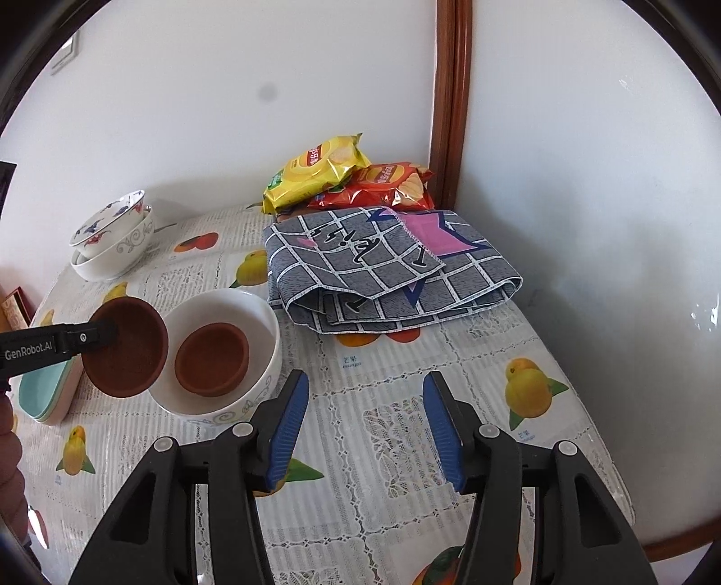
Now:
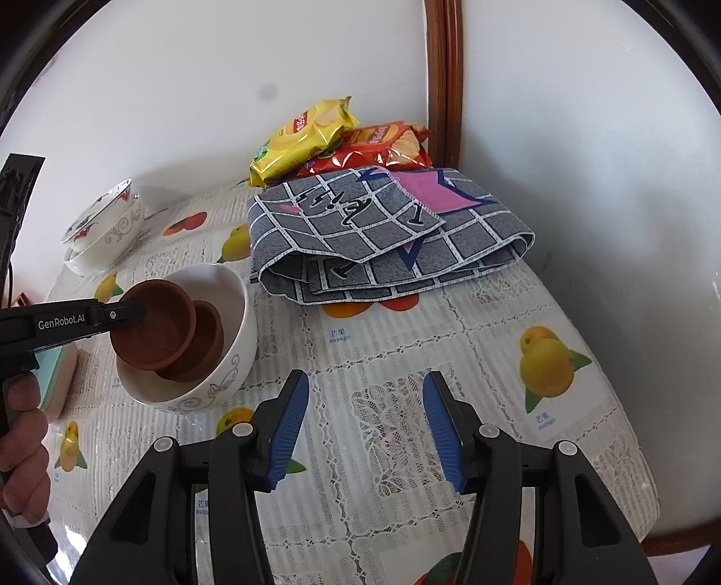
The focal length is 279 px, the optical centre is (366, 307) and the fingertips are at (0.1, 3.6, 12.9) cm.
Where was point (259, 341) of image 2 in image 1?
[281, 364]
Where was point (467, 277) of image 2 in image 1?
[462, 315]
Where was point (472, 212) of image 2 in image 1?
[468, 256]
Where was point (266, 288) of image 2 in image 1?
[292, 318]
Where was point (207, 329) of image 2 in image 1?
[233, 350]
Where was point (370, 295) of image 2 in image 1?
[379, 328]
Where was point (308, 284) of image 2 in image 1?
[326, 315]
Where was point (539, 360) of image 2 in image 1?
[521, 386]
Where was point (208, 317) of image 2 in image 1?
[235, 339]
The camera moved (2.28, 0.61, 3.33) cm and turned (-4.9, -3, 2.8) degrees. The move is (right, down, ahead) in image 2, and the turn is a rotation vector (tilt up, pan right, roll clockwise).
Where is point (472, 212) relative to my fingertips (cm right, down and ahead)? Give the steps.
In image 1: (468, 256)
Lens distortion: too large to triangulate
Estimated depth ≈ 25.2 cm
Right of the camera ≈ 10.5 cm
Down from the camera ≈ -9.4 cm
From the fingertips = (right, down, depth) − fingertips = (10.5, -9.4, 25.2) − (0.1, 3.6, 12.9) = (10.4, -13.0, 12.3) cm
Would closing now pinch that exact spot? no
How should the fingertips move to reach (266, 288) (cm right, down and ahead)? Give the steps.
In image 1: (292, 318)
Lens distortion: small
Corrected for the turn = (292, 318) rotated by (4.9, 3, -2.8) degrees = (307, 297)
Disparity in x = 307 − 266 = 41 px
Pixels from centre = 307 − 366 = -59 px
Depth = (focal length × move right − pixels from centre × move ahead) / disparity = (279 × 2.28 − (-59) × 3.33) / 41 = (636.12 − (-196.47)) / 41 = 832.59 / 41 = 20.3 cm
Right of the camera ≈ -7.6 cm
Down from the camera ≈ -1.4 cm
From the fingertips = (right, down, depth) − fingertips = (-7.6, -1.4, 20.3) − (0.1, 3.6, 12.9) = (-7.7, -5.0, 7.4) cm
Would closing now pinch that exact spot? no
